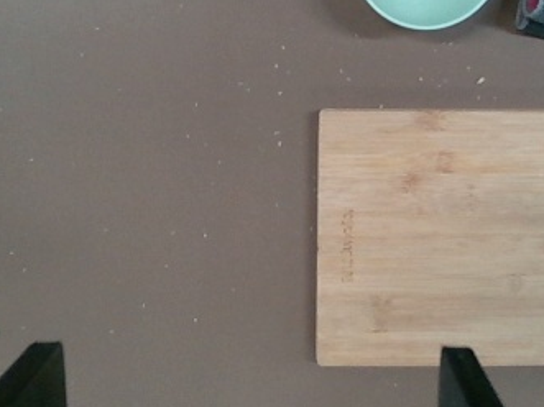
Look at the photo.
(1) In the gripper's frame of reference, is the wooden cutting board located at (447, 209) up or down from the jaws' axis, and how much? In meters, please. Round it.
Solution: Down 0.06 m.
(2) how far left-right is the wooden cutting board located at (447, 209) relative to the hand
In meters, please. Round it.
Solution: Right 0.14 m.
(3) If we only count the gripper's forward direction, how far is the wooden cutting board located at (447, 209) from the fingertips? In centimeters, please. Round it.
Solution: 39 cm.
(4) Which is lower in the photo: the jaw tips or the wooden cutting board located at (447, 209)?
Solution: The jaw tips.
